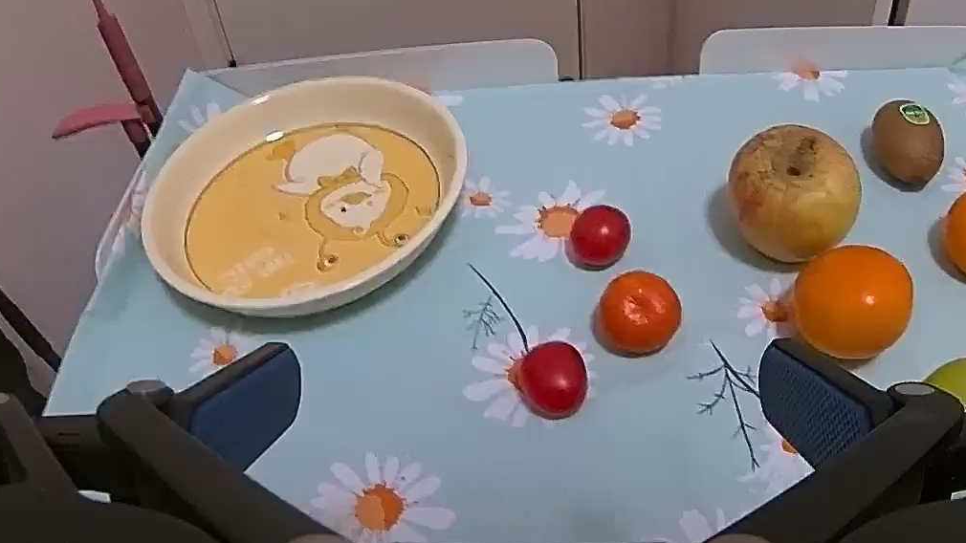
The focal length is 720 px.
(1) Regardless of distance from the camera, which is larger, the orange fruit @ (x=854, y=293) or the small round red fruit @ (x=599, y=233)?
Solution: orange fruit
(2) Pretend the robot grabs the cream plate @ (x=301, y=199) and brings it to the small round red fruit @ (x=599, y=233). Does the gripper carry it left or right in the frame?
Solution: right
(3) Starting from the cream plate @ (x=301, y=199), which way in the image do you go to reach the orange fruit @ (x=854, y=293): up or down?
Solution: down
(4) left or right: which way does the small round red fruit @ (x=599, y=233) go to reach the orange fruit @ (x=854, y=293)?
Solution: right
